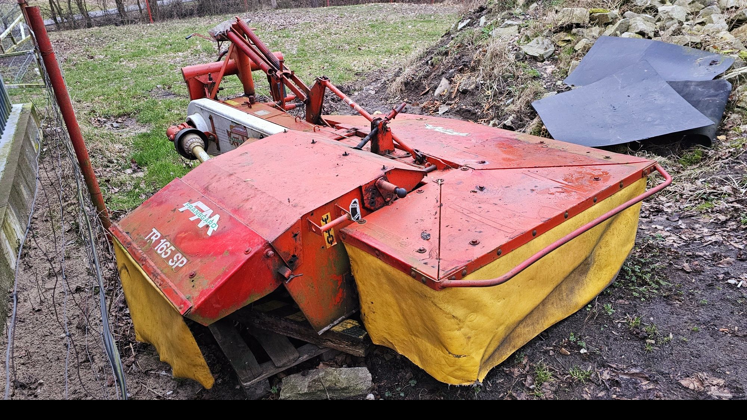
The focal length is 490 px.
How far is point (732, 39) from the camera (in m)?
5.246
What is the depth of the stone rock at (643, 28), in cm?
587.1
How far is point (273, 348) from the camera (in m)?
2.920
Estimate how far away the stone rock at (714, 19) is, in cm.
559.8
